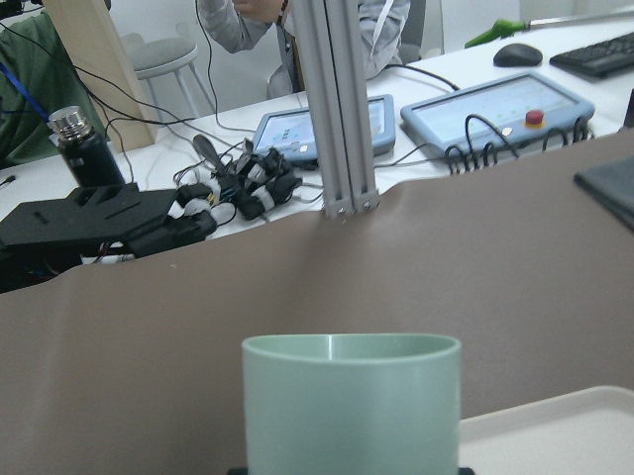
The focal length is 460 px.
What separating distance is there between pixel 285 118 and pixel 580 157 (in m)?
0.62

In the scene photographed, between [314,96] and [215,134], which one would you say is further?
[215,134]

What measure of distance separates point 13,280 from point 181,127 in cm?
64.4

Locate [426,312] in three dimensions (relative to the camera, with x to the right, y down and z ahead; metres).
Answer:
(0.103, 0.068, 0.435)

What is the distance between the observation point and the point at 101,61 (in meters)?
1.00

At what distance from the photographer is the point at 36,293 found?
56.6 centimetres

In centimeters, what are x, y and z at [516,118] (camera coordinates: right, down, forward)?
(35.7, -21.9, 82.6)

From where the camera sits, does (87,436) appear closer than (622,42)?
Yes

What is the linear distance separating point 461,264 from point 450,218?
79mm

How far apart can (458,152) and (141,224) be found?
1.665 ft

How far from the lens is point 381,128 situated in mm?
891

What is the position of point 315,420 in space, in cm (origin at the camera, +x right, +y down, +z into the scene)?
(-0.1, 4.6, 11.7)

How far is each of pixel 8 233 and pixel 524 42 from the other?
1186 mm

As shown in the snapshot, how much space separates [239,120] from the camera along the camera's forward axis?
112.5 cm

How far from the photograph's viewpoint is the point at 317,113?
49.8 centimetres

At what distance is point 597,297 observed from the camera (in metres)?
0.41

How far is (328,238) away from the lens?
21.48 inches

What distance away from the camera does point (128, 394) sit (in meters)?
0.42

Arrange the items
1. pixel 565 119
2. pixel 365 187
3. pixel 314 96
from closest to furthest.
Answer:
pixel 314 96, pixel 365 187, pixel 565 119

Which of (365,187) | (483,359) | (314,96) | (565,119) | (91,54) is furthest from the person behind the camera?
(91,54)

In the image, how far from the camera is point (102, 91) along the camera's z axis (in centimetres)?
102.8

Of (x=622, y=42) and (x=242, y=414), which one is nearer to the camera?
(x=242, y=414)

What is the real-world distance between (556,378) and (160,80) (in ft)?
6.60
